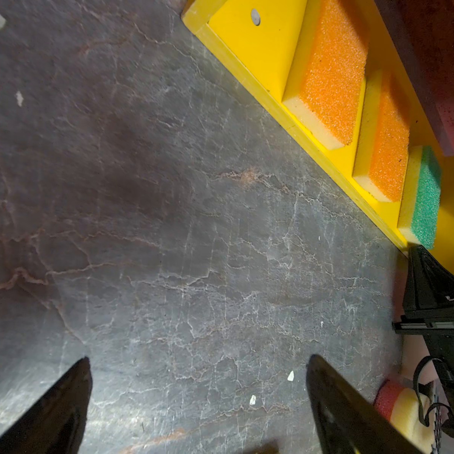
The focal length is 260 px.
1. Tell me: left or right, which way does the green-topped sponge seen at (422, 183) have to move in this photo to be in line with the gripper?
left
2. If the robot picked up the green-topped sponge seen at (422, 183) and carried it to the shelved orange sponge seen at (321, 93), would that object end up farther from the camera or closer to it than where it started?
closer
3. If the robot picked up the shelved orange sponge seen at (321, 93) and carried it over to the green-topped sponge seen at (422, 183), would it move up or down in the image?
down
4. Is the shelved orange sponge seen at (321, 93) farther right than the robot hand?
yep
